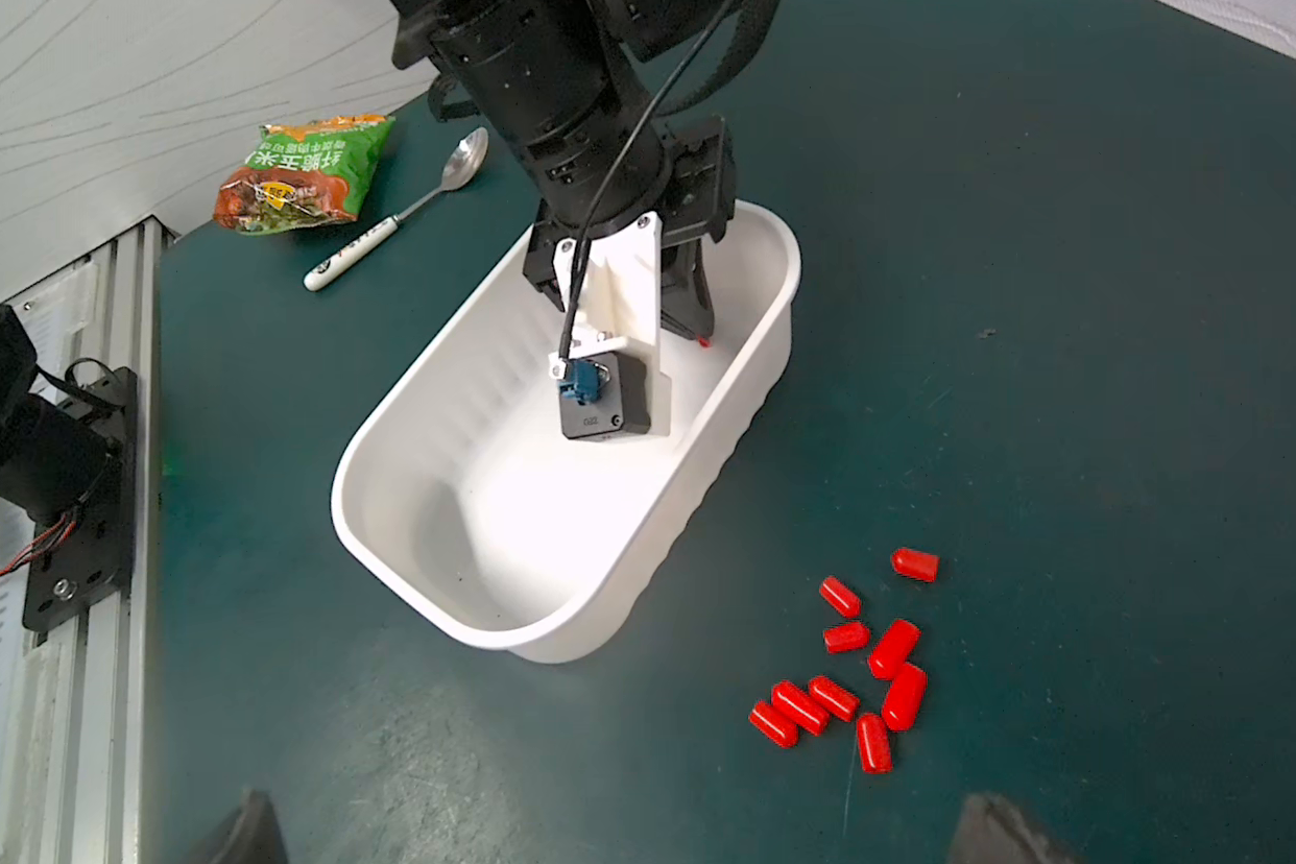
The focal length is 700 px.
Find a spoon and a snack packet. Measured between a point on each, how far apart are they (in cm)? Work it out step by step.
Spoon: pixel (468, 157), depth ≈ 59.2 cm
Snack packet: pixel (308, 173), depth ≈ 58.9 cm
Gap across the image ≈ 13.5 cm
Depth gap = 59.2 − 58.9 = 0.3 cm
Distance = √(gap across the image² + depth gap²) = √(13.5² + 0.3²) = 13.5 cm
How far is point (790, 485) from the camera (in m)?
0.362
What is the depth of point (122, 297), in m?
0.642
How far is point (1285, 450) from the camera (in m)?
0.305
